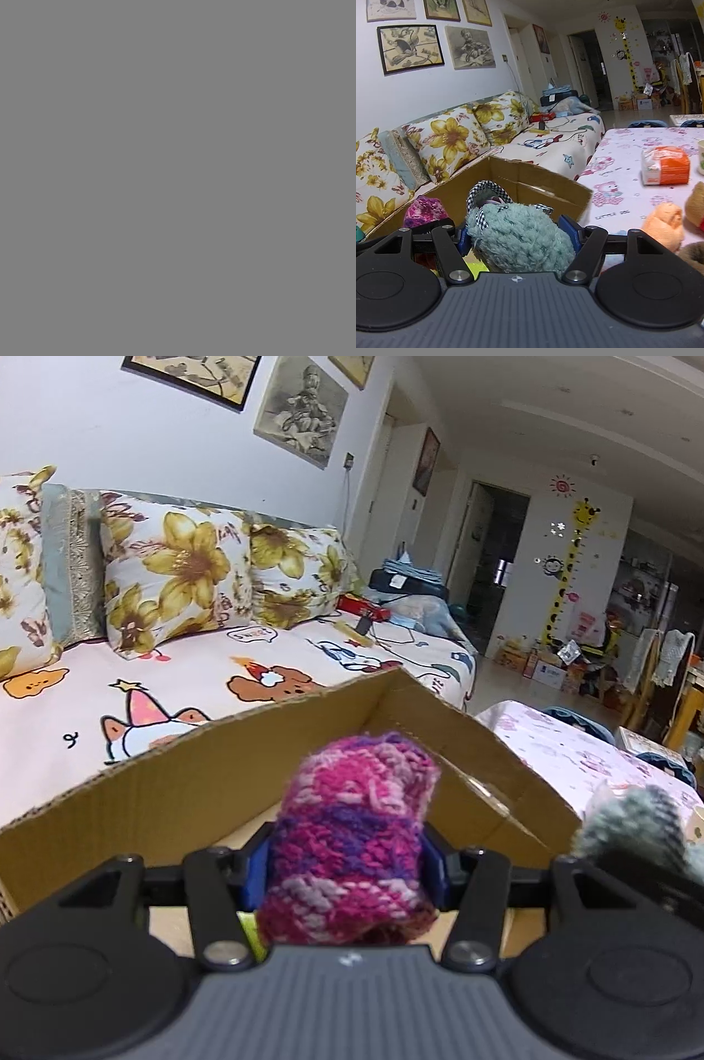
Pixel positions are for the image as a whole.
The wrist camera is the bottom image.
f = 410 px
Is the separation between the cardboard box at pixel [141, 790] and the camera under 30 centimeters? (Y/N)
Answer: Y
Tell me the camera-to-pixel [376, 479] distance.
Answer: Approximately 235.8 centimeters.
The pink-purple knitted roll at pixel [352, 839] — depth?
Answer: Its depth is about 10.7 centimeters.
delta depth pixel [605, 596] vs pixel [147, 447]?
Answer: Looks like 239.3 centimeters.
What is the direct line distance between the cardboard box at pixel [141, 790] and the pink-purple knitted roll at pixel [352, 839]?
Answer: approx 7.8 centimeters
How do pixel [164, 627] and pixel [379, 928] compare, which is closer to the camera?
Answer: Should be pixel [379, 928].
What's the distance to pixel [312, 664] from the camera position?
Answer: Depth: 100.7 centimeters.
